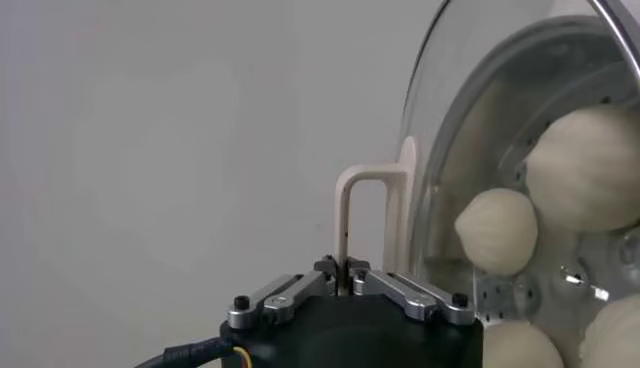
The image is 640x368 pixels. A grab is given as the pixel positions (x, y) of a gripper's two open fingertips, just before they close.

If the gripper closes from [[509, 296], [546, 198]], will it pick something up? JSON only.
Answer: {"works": false, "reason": "slips"}

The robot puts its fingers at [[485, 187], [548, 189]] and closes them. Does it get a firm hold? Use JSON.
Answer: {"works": false, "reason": "slips"}

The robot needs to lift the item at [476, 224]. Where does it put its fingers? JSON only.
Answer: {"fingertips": [[481, 274], [510, 183]]}

